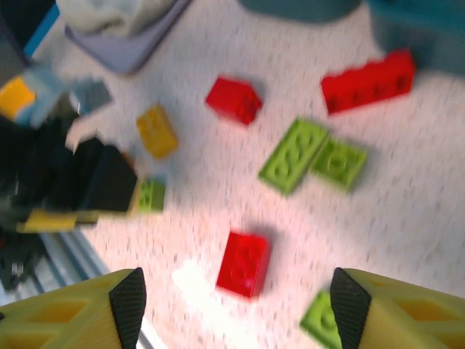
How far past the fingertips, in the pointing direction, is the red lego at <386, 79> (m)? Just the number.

0.148

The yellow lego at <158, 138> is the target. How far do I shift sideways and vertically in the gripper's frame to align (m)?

0.082 left, 0.024 down

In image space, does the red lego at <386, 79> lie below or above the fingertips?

above

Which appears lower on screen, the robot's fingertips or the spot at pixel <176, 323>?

the spot at pixel <176, 323>

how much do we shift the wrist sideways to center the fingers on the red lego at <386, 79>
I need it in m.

0.110 right

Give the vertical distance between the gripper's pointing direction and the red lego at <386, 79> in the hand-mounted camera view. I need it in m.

0.045 up

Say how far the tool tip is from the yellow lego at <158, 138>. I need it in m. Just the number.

0.236

